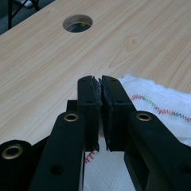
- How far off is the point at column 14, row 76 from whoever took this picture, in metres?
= 0.226
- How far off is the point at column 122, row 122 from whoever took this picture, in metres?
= 0.083
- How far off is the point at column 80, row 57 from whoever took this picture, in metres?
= 0.241
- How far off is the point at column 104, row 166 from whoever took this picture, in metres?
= 0.161
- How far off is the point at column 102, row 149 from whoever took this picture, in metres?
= 0.170
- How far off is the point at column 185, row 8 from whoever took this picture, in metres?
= 0.296
